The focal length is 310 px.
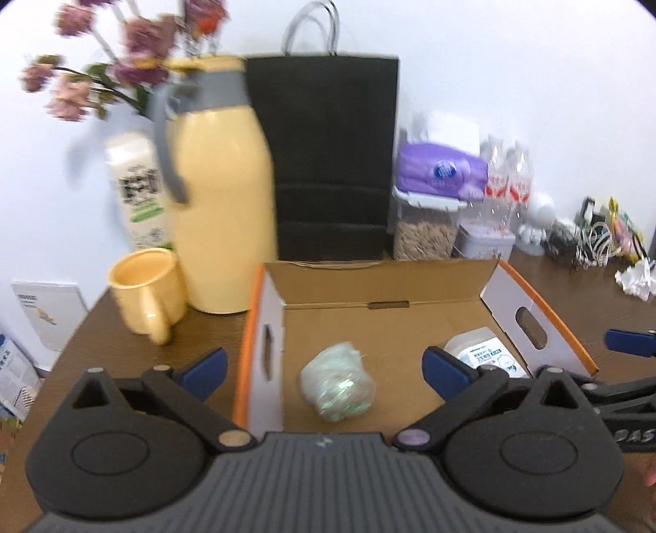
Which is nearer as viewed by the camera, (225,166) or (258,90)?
(225,166)

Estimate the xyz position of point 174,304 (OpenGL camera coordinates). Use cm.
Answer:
(-19.1, -3.9, -35.4)

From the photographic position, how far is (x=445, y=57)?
417 millimetres

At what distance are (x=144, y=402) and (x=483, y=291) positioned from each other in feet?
1.449

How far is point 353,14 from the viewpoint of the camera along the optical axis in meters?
0.381

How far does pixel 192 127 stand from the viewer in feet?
0.885

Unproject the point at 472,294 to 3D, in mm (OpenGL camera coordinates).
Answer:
(217, -31, -413)

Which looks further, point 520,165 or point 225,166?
point 520,165

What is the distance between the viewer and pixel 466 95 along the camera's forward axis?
0.454 metres

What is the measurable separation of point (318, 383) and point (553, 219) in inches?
23.77

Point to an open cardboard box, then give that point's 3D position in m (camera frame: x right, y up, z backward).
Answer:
(381,282), at (0.071, -0.011, -0.386)

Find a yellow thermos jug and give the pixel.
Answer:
[217, 197]

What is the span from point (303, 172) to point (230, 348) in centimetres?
27.0

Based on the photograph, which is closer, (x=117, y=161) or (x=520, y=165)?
(x=117, y=161)

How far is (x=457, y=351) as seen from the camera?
0.276 m

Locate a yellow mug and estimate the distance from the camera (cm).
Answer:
(150, 291), 30.4 cm

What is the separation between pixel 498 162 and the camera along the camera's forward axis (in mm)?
500

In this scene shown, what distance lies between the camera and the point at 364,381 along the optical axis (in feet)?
0.797

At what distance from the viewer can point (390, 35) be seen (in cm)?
40.1

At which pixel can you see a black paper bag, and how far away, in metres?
[328,163], 0.430 metres

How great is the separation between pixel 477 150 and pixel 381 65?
206 millimetres
